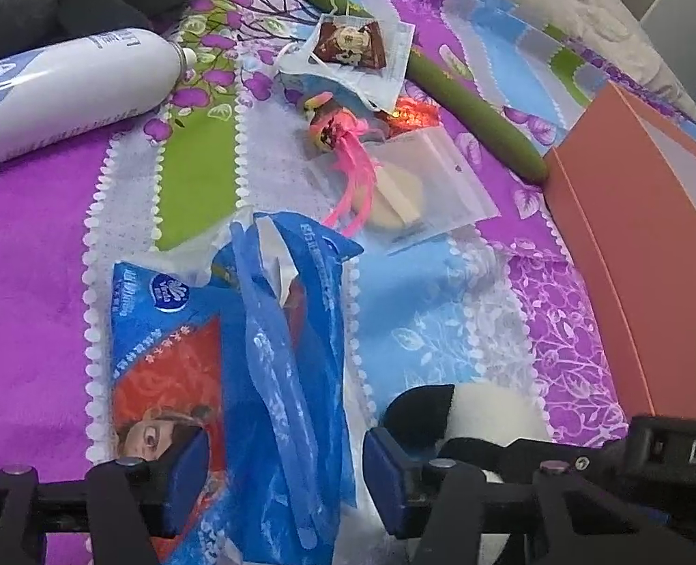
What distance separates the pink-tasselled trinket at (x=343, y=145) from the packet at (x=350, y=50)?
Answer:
approx. 0.164 meters
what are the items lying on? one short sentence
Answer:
They're on a colorful patterned fabric with purple, green, blue and white stripes.
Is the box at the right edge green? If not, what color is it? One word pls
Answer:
Orange
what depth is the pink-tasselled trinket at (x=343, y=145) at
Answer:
approx. 0.302 meters
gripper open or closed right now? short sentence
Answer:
The gripper is open, with a gap between its two fingers.
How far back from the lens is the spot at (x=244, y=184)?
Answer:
approx. 0.296 meters
